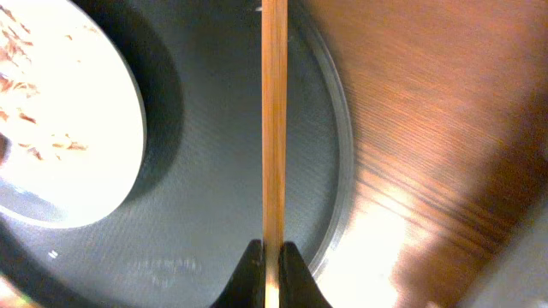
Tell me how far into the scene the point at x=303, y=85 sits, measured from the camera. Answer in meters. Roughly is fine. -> The point at x=303, y=85 sits about 0.20 m away.
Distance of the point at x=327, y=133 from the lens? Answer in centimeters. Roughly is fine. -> Close to 20 cm.
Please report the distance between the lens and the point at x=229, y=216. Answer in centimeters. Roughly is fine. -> That's 23 cm.
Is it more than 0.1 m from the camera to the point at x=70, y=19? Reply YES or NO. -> YES.
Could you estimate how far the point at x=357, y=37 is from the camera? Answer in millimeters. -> Depth: 188 mm.
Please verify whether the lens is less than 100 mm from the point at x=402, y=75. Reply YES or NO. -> NO.
